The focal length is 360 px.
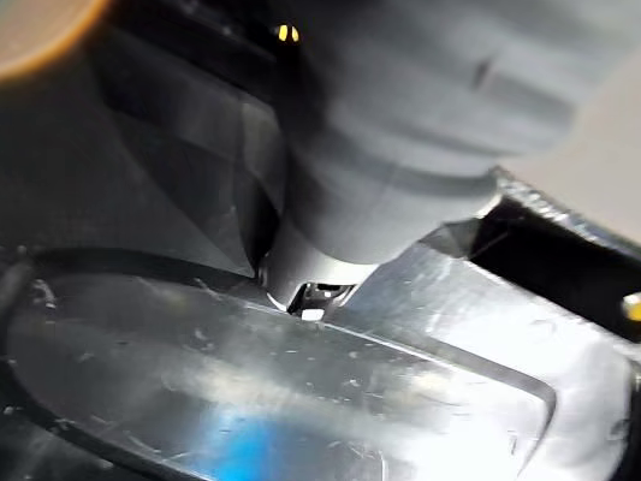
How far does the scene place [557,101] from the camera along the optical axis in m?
0.065

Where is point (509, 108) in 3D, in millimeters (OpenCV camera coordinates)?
(32, -23, 64)

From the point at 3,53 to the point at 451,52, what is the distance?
240 mm

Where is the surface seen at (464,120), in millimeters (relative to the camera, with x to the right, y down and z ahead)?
(25, -21, 65)

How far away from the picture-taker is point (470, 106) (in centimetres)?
6.3

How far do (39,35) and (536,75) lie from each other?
0.251m

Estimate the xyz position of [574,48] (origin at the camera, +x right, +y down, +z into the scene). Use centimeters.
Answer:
(4.3, -3.3, 6.4)

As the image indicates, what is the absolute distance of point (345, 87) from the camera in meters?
0.127

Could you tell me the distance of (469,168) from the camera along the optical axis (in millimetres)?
91

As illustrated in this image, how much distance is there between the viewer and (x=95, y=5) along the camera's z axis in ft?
0.626

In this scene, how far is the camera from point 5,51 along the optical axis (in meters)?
0.197

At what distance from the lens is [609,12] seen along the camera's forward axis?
0.245ft

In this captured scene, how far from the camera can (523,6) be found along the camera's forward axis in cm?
9.6

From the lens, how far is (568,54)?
2.43 inches

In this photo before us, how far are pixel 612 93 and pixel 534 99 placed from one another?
156 mm

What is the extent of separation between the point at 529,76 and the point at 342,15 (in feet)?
0.254
